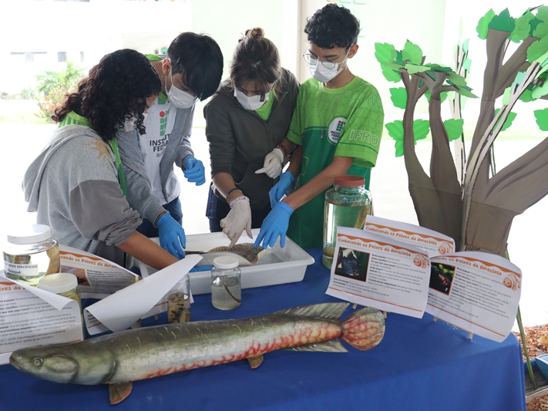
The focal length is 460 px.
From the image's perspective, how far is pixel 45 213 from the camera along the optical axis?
4.40 ft

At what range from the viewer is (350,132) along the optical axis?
1701 millimetres

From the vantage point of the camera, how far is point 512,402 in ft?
3.73

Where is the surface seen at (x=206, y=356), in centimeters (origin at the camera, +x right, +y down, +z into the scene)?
(-14, 31, 96)

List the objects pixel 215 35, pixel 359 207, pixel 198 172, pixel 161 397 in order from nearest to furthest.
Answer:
pixel 161 397 → pixel 359 207 → pixel 198 172 → pixel 215 35

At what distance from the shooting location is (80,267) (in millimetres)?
1143

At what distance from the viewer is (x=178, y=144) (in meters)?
1.93

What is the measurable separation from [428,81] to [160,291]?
1.10 m

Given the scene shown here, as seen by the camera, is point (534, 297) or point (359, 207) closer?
point (359, 207)

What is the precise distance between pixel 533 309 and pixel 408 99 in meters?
2.27

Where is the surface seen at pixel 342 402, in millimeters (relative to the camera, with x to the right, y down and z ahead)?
(140, 403, 948)

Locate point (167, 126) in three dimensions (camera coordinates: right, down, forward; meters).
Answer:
(-0.42, -0.31, 1.82)

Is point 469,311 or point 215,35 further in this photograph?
point 215,35

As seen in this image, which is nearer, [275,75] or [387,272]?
[387,272]

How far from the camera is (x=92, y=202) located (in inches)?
47.9

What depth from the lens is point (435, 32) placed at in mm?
11034

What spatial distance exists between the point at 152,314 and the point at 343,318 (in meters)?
0.48

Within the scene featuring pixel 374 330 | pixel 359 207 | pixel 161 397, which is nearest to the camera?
pixel 161 397

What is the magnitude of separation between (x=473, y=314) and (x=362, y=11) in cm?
1014

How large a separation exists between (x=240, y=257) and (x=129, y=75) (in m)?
0.61

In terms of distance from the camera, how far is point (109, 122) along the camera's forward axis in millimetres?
1310

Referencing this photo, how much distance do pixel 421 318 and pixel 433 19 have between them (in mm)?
11262

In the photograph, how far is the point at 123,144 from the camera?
1.63 m
